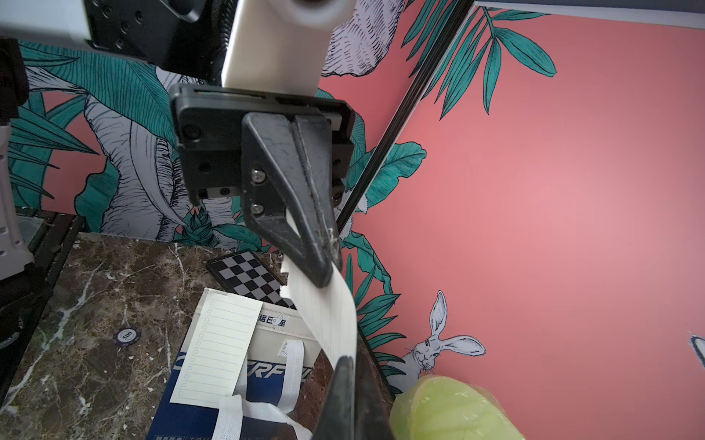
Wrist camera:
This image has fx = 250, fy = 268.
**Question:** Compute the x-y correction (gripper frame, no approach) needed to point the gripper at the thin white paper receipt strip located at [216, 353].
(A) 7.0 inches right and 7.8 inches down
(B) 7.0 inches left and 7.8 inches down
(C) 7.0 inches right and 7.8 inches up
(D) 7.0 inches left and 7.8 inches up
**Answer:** B

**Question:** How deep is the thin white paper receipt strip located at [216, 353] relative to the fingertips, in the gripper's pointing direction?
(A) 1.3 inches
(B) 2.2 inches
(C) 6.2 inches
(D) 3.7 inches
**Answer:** C

